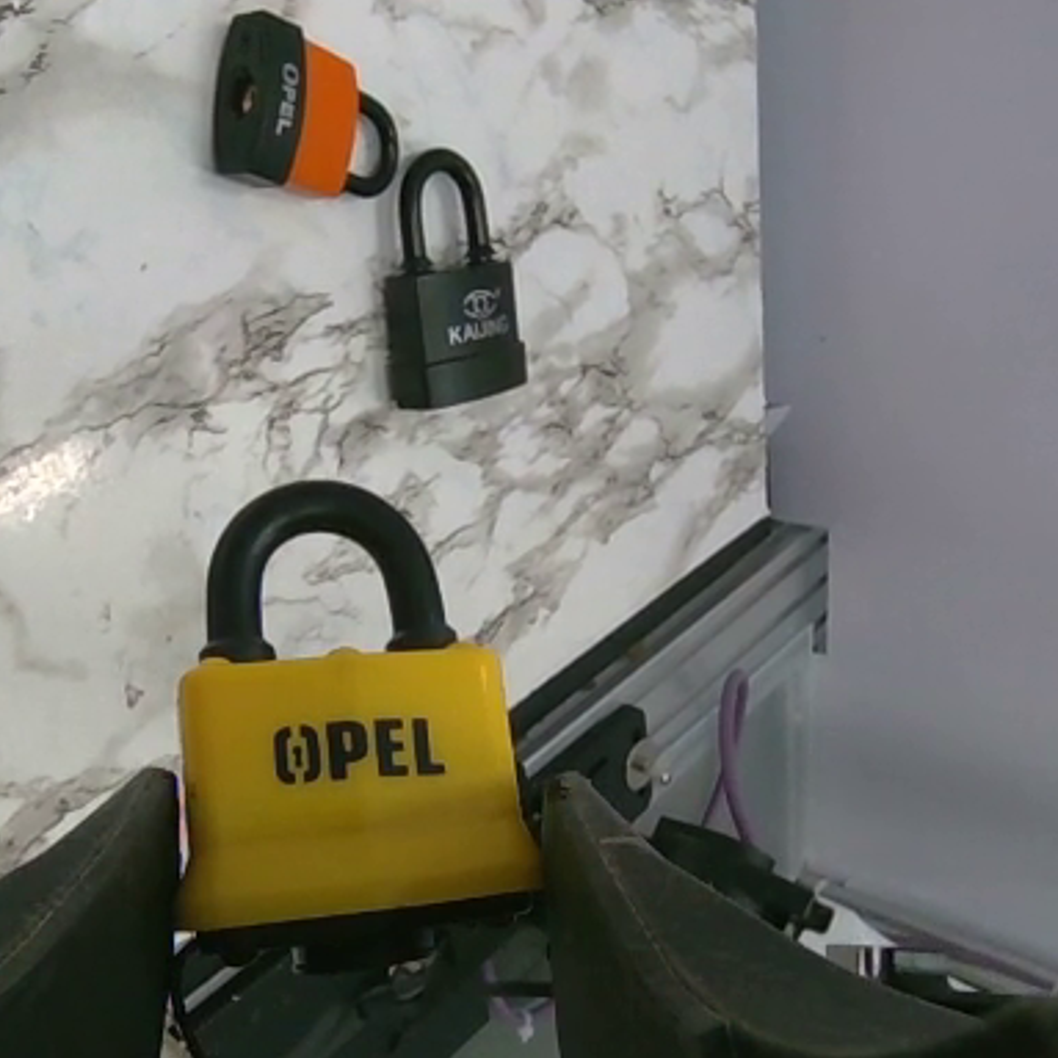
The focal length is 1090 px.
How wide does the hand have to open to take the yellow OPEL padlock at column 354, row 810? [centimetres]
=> Approximately 4.2 centimetres
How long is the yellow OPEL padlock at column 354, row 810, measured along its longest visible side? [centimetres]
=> Approximately 6.3 centimetres
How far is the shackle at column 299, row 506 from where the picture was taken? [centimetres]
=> Approximately 15.4 centimetres
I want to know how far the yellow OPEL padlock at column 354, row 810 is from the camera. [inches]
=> Approximately 5.3 inches
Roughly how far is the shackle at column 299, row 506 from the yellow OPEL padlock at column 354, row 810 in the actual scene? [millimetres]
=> Approximately 45 millimetres
